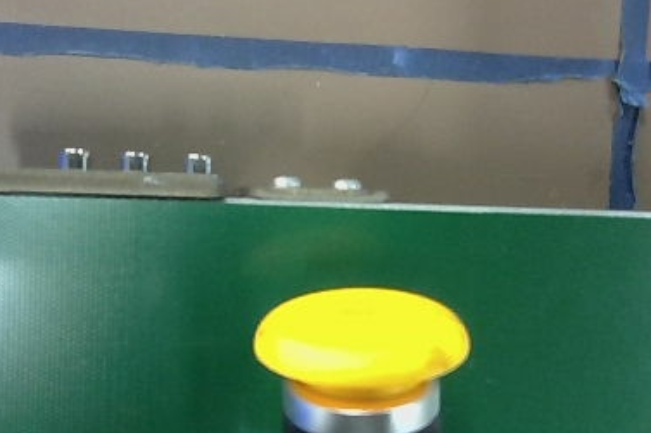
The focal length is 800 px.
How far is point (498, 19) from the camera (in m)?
0.262
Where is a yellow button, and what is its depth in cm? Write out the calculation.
Pixel: (360, 344)
Endpoints: (254, 344), (468, 344)
Span in the image = 468 - 254 = 214 px
Real span ≈ 4.0 cm
Distance = focal length × real span / span in the image = 800 × 4.0 / 214 = 15.0 cm
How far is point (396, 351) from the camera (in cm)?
14.0
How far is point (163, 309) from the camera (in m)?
0.181
